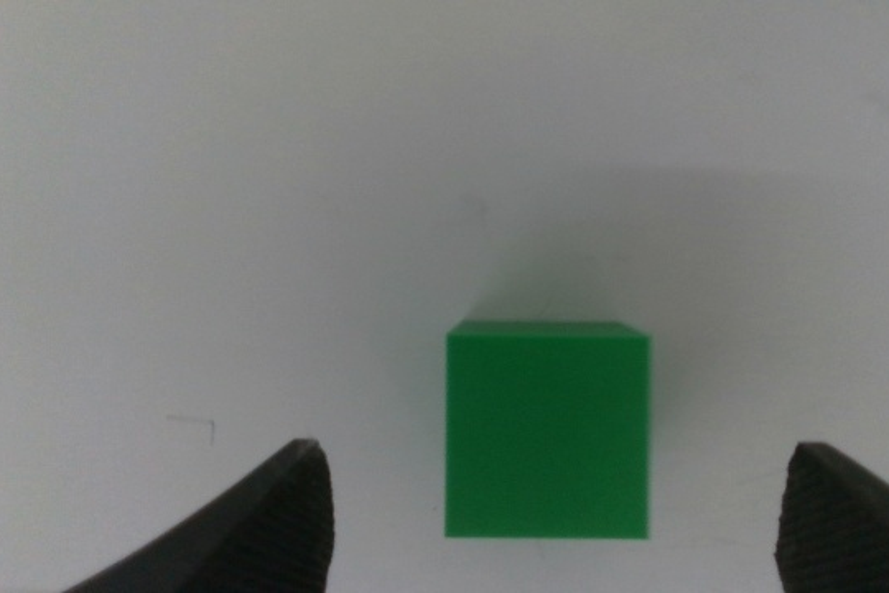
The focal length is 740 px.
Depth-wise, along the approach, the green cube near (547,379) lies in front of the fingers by 6.3 centimeters.
